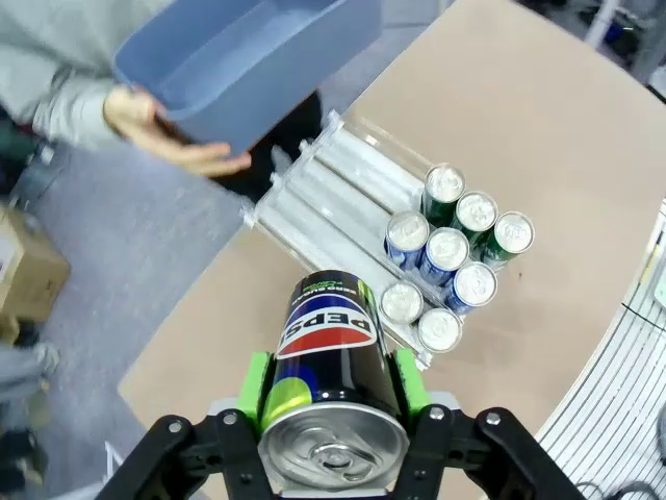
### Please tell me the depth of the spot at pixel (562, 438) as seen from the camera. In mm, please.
About 577 millimetres from the camera.

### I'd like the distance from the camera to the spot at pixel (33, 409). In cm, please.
154 centimetres, roughly.

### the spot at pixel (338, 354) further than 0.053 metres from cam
Yep

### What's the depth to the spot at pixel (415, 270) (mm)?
550 millimetres from the camera.

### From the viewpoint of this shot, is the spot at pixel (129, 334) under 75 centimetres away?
Nope

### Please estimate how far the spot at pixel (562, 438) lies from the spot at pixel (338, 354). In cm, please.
About 72 centimetres.

